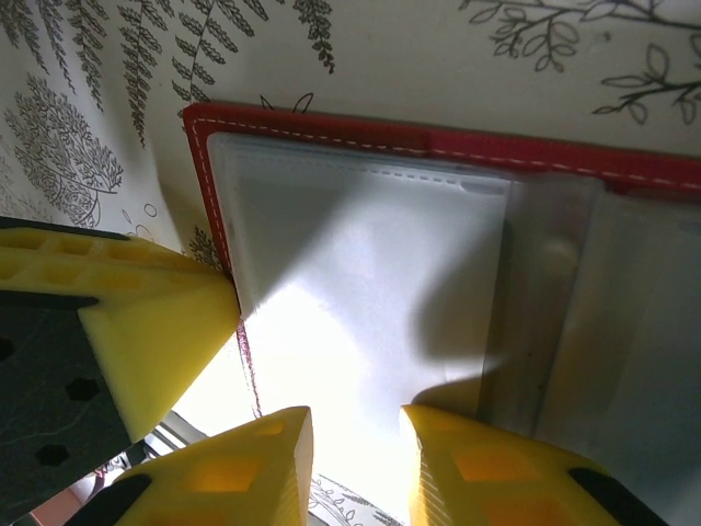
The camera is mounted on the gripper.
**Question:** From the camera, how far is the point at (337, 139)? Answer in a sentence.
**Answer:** The photo places the point at (337, 139) at a depth of 3.0 in.

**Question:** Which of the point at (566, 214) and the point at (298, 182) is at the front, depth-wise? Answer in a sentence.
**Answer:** Of the point at (566, 214) and the point at (298, 182), the lower depth value goes to the point at (566, 214).

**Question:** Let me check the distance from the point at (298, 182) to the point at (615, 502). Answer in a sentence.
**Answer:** The direct distance between the point at (298, 182) and the point at (615, 502) works out to 2.8 in.

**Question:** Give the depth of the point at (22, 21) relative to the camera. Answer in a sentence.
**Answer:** In this image, the depth of the point at (22, 21) is roughly 4.8 in.

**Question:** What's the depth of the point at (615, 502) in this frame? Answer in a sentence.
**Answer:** Seen from the camera, the point at (615, 502) lies at a depth of 2.2 in.

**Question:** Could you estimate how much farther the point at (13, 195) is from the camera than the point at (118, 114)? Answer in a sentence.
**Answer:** Relative to the point at (118, 114), the point at (13, 195) is further back by 3.0 in.

